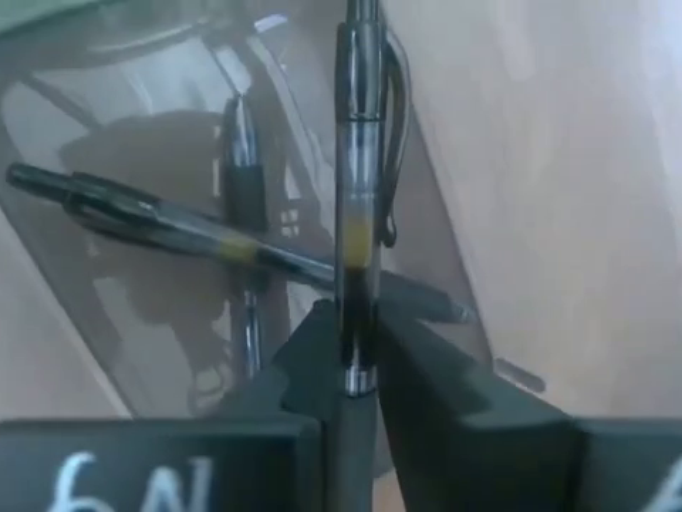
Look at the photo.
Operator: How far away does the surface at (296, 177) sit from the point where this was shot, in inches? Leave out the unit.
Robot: 5.4
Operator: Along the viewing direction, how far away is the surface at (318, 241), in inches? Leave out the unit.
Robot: 5.5
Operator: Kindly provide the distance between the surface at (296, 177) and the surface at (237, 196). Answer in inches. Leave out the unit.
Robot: 0.7
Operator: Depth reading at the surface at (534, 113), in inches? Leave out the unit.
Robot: 6.5
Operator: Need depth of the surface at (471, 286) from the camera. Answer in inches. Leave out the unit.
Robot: 6.6
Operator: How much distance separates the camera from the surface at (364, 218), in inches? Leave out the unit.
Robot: 3.7
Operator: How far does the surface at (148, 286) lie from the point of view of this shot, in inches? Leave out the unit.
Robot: 5.0
